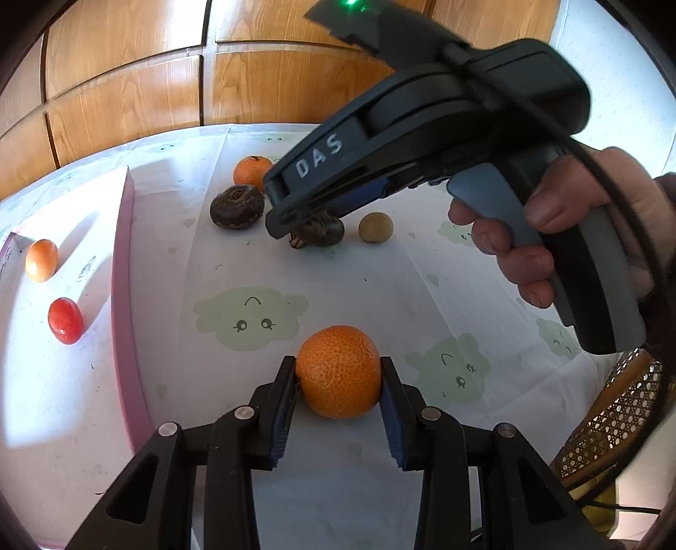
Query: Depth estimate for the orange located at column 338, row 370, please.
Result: ~9.6cm
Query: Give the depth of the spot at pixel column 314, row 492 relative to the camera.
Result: ~8.9cm
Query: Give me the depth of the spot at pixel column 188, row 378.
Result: ~11.0cm
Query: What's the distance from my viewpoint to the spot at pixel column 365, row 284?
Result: ~17.6cm
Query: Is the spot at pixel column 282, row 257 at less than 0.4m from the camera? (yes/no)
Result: yes
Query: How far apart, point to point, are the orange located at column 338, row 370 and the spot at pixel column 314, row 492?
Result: ~5.9cm
